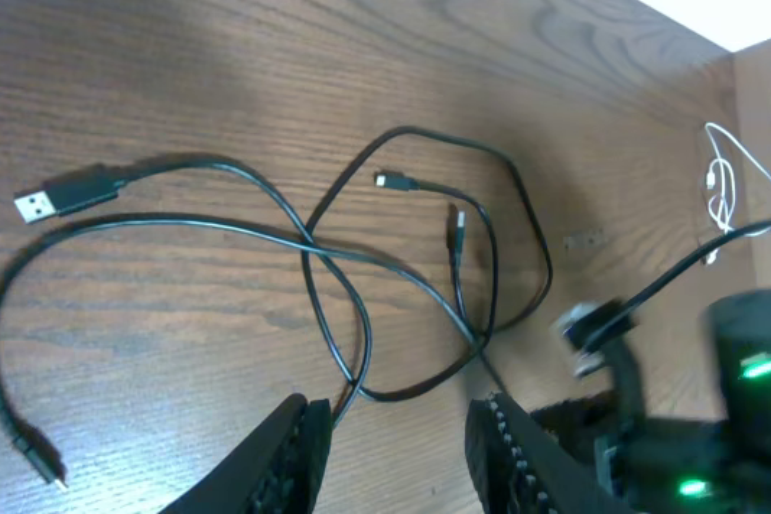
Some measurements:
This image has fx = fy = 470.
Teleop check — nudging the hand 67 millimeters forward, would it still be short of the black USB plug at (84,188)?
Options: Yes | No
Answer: Yes
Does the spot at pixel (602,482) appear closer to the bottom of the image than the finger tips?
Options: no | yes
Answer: yes
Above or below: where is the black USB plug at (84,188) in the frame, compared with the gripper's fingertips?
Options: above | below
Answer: above
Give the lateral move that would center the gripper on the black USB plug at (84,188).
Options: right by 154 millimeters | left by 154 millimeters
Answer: left by 154 millimeters
